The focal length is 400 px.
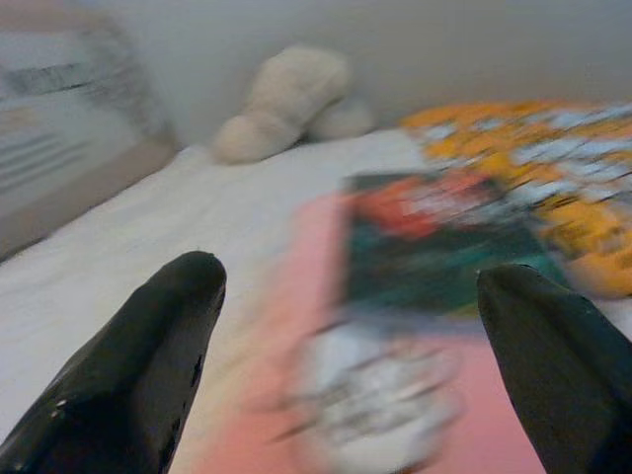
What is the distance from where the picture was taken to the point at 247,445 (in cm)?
17.2

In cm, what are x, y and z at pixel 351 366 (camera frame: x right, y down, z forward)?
(1.5, 6.2, 19.3)

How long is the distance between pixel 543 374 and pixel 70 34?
120.2 cm

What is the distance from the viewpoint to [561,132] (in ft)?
2.756

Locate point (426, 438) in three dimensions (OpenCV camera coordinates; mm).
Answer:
(44, 84, 166)

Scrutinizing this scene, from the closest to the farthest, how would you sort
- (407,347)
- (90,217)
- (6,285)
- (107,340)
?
1. (107,340)
2. (407,347)
3. (6,285)
4. (90,217)

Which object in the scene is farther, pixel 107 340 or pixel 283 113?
pixel 283 113

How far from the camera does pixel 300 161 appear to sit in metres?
0.956

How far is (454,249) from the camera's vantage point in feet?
0.856

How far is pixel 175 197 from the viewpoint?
0.854 meters

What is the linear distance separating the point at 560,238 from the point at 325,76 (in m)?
0.771

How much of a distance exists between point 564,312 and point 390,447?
0.118 metres

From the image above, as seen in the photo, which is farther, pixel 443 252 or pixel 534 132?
pixel 534 132

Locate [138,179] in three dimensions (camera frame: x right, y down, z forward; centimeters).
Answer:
(-46.6, -15.0, 103.3)

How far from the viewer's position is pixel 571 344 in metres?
0.067

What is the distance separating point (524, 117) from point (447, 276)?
913mm

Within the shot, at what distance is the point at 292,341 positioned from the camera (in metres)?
0.210

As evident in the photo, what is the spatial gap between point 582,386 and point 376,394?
12.7 cm

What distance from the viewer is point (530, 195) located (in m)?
0.573

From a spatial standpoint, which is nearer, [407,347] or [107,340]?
[107,340]

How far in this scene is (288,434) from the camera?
0.172m

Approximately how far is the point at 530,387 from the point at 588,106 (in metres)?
1.157

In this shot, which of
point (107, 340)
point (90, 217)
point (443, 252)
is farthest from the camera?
point (90, 217)
